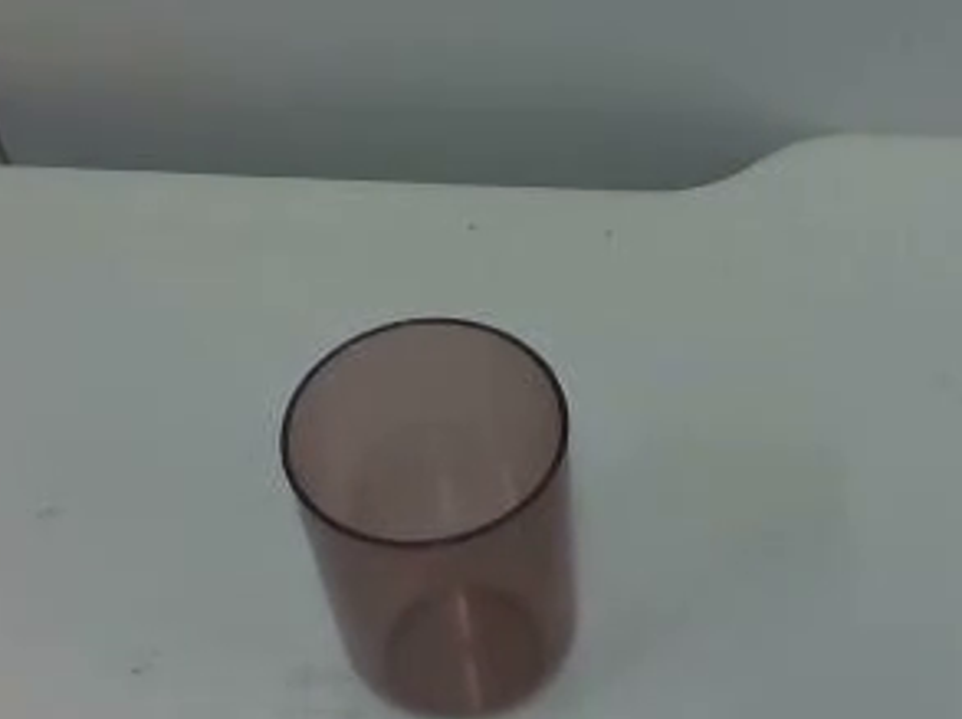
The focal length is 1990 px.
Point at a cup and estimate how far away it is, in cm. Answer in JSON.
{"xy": [425, 431], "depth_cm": 52.5}
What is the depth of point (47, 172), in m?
0.69
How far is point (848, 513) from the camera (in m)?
0.58
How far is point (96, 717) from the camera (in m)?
0.55
